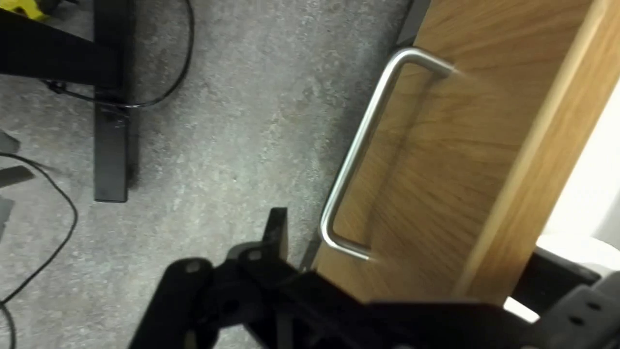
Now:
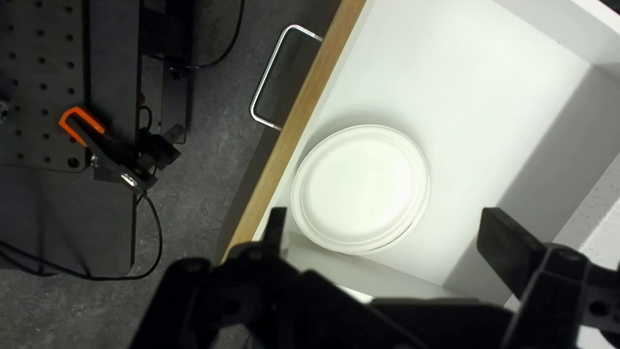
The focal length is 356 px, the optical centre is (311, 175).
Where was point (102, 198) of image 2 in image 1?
out of view
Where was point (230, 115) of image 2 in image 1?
[186, 164]
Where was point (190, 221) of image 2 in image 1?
[143, 300]
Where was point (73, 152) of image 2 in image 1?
out of view
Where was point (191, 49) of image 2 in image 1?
[132, 88]
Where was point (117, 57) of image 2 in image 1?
out of view
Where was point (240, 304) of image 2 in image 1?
on the gripper
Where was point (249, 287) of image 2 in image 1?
on the gripper
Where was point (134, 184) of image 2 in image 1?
out of view
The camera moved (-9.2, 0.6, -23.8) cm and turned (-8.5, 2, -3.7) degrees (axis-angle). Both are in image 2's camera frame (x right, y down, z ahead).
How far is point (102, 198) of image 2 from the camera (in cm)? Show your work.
Same point in image 1: out of view, so can't triangulate
Depth ≈ 41.1 cm
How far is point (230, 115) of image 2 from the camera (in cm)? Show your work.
Same point in image 1: (186, 164)
Lens distortion: small
Corrected for the turn = (186, 164) rotated by (8.5, -2, 3.7) degrees = (172, 101)
Parallax in x = 172 - 230 = -58 px
Pixels from centre = 172 - 311 = -139 px
Depth = (focal length · move right - pixels from centre · move ahead) / parallax = (356 · (-9.2) - (-139) · (-23.8)) / (-58) = (-3275.2 - 3308.2) / (-58) = -6583.4 / (-58) = 113.5 cm
